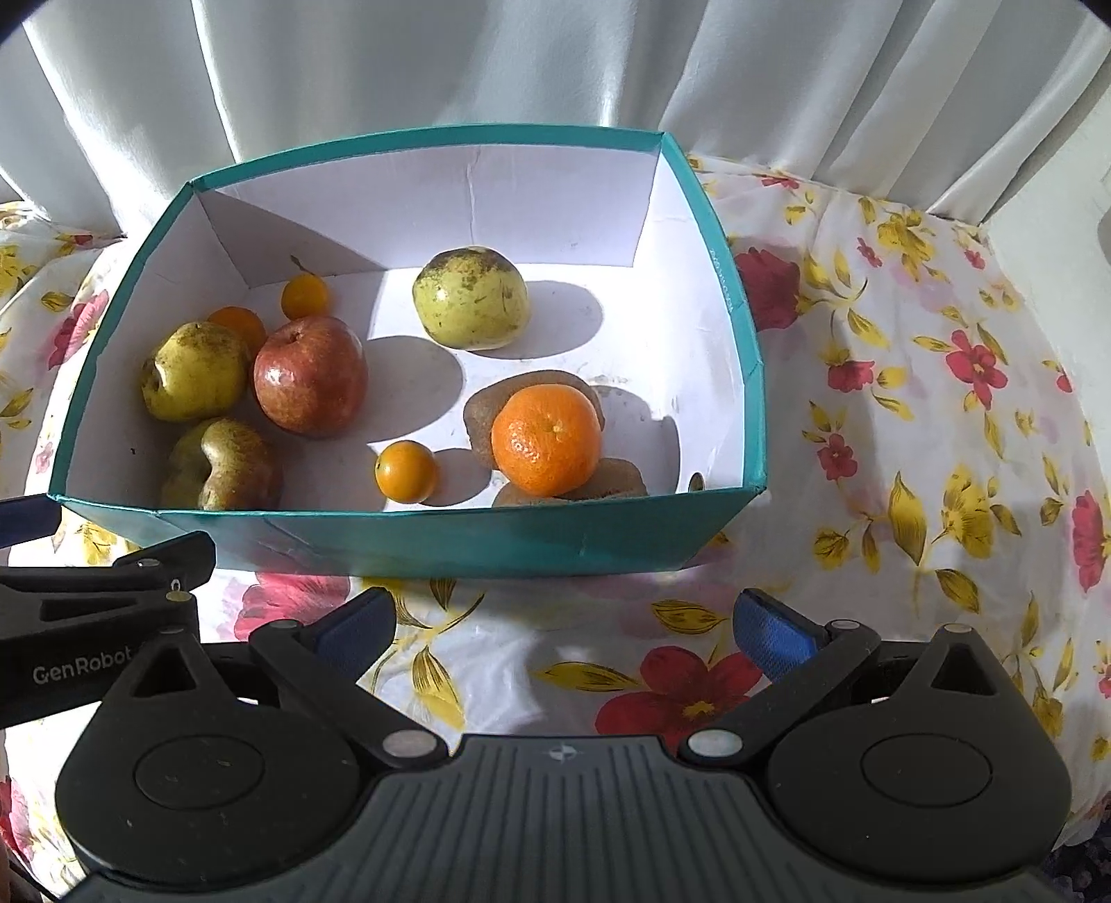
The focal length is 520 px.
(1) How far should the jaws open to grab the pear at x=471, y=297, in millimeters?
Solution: Around 59 mm.
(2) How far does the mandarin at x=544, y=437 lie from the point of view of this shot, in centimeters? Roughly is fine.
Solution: Around 20 cm.
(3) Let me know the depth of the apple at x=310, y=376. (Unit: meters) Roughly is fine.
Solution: Around 0.22 m.
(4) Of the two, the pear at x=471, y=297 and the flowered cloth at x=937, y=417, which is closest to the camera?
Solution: The pear.
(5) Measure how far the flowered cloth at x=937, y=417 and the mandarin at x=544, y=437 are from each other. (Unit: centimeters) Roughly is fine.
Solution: Around 28 cm.
